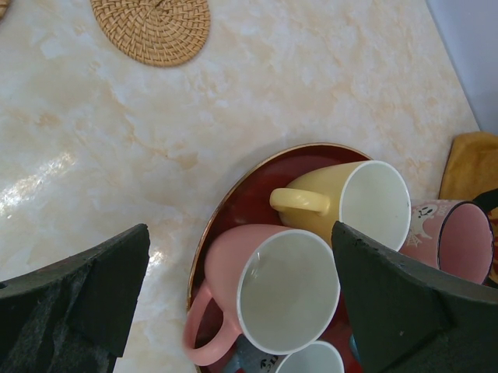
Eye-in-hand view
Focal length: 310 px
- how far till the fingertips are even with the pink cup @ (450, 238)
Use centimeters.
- 7.3 centimeters in the pointing direction.
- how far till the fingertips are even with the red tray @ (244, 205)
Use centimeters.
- 9.8 centimeters in the pointing direction.
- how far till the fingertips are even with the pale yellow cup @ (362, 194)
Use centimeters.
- 9.3 centimeters in the pointing direction.
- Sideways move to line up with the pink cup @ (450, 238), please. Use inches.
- Roughly 8.0 inches to the right for the pink cup @ (450, 238).
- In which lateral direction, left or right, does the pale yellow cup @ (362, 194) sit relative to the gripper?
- From what I can see, right.
